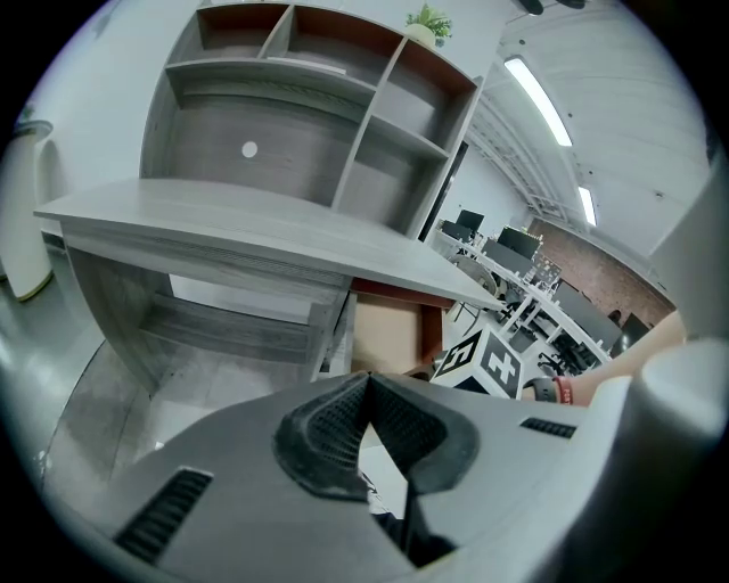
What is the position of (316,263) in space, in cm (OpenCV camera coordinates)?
(-4.5, -2.5, 15.6)

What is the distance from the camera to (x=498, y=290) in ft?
7.194

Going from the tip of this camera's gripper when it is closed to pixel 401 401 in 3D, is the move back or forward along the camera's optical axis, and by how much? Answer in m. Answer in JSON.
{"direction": "back", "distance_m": 0.037}

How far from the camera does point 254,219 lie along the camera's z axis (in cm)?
18.7

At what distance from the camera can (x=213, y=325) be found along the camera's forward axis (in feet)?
1.499

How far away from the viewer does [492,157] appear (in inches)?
94.28

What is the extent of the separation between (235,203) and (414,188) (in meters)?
0.523

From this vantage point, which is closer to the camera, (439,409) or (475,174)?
(439,409)

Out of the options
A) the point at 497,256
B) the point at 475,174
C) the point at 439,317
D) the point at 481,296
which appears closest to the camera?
the point at 481,296

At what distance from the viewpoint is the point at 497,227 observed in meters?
3.499

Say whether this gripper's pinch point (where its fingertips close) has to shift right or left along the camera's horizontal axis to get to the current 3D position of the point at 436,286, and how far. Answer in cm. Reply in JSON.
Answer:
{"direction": "right", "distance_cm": 8.4}

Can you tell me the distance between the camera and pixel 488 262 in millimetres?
2091

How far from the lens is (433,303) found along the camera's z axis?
26.9 centimetres

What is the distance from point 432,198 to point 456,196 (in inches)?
138.07

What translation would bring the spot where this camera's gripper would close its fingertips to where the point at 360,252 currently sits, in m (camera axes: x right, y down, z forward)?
(-0.013, -0.102, 0.104)

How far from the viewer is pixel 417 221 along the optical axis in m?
0.493

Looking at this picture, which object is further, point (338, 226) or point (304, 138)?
point (304, 138)

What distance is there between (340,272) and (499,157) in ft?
14.207

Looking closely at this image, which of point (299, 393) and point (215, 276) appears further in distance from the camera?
point (215, 276)

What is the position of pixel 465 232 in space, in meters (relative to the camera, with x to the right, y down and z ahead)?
(1.696, -0.970, 2.578)

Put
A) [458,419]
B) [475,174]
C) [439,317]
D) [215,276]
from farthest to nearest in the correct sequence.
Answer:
[475,174]
[439,317]
[215,276]
[458,419]

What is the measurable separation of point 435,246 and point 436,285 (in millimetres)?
3800

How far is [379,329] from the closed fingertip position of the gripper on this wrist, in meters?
0.194

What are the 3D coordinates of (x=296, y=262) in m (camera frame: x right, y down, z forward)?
(-0.063, -0.026, 0.151)

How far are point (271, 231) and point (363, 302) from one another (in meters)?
0.188

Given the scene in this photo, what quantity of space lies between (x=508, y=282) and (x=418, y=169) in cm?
255.0

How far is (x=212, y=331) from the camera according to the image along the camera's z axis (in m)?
0.453
